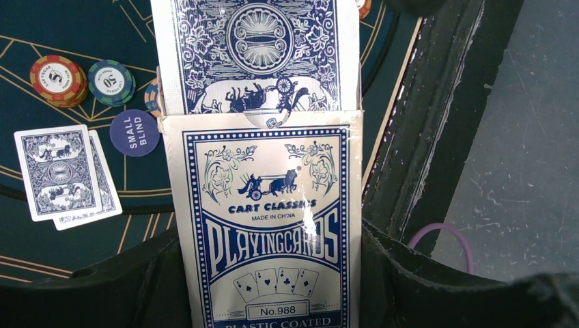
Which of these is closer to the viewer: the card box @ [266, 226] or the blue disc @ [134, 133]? Between the card box @ [266, 226] and the blue disc @ [134, 133], the one more in the foreground is the card box.
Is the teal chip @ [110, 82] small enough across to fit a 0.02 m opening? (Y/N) N
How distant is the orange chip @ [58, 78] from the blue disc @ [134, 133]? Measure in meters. The distance of the blue disc @ [134, 133] from the orange chip @ [58, 78] is about 0.076 m.
